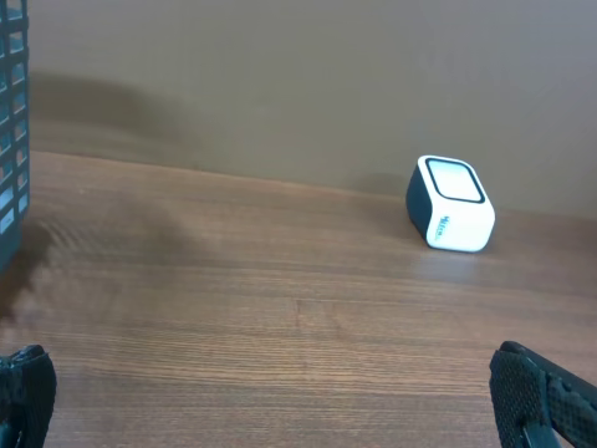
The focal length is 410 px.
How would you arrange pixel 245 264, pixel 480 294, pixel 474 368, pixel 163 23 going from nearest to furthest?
pixel 474 368
pixel 245 264
pixel 480 294
pixel 163 23

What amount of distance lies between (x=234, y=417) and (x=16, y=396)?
222 mm

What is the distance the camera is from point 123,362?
0.29m

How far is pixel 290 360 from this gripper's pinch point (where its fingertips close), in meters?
0.24

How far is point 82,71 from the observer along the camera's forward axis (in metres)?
0.53

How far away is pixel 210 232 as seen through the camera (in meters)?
0.47

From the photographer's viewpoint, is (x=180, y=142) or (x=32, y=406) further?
(x=180, y=142)

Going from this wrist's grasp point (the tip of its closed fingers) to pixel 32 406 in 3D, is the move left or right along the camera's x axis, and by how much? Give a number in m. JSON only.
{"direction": "left", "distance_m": 0.049}

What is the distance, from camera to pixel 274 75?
0.56 m

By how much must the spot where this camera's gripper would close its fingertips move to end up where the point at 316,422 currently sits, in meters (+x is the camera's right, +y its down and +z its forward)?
(0.017, 0.105, 0.188)

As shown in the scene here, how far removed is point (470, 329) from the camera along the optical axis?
40.8 centimetres

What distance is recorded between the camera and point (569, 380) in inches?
2.88

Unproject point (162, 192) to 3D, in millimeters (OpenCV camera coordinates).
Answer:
(-181, -42, 528)

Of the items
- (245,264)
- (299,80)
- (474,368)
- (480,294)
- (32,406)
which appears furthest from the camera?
(299,80)

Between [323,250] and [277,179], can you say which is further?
[277,179]

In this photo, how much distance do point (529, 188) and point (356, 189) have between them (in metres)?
0.30

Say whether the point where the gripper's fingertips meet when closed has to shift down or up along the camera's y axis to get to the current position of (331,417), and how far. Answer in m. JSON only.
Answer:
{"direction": "down", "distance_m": 0.104}

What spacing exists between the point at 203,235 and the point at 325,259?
14.2 cm

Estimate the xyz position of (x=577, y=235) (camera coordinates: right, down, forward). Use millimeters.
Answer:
(457, 19, 675)

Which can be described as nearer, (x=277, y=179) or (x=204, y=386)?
(x=204, y=386)

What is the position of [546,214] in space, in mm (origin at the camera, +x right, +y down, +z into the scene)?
(442, -17, 734)

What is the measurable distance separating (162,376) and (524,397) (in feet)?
0.87

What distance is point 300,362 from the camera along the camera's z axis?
326 millimetres

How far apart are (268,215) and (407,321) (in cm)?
22.3

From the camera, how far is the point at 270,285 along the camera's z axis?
0.41 m

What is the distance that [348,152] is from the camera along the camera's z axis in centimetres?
63.0

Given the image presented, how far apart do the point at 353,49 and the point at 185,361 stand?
1.488ft
